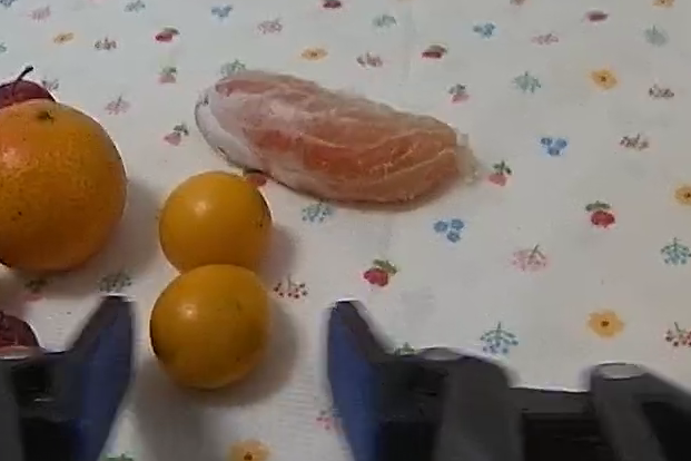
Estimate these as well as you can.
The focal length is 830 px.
> If this shot were displayed unmirrored, unlike a selfie preview, is the peeled pomelo segment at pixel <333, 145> on the right or left of the small orange at pixel <216, 216>?
Right.
> If this photo were rotated 180 degrees, which would then sit nearer the bottom edge, the small orange at pixel <216, 216> or the peeled pomelo segment?
The peeled pomelo segment.
> With pixel x growing to the right, is the x of the peeled pomelo segment minus the x of the small orange at pixel <216, 216> negative or positive?
Positive.
> If the robot must leave behind whichever item appears nearer the top of the photo, which of the small orange at pixel <216, 216> or the peeled pomelo segment does it take?
The small orange.
